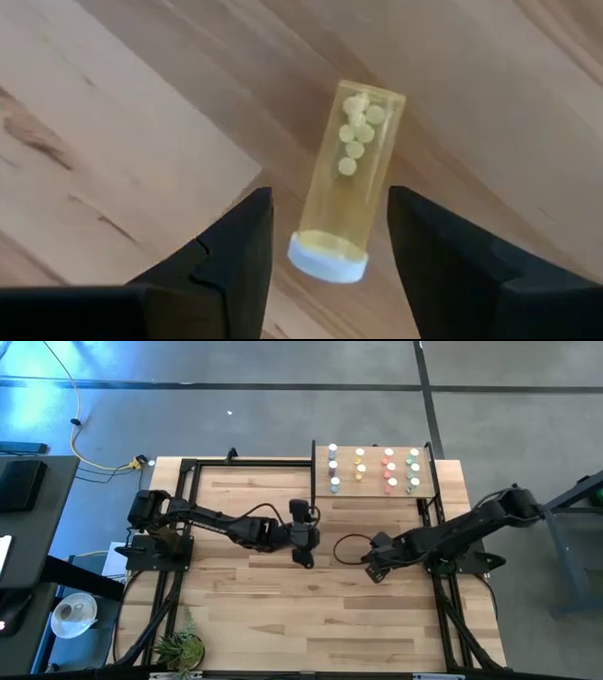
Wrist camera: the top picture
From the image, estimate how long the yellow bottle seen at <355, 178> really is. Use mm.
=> 68
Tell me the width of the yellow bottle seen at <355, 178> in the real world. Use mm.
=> 25
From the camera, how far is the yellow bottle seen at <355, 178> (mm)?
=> 139
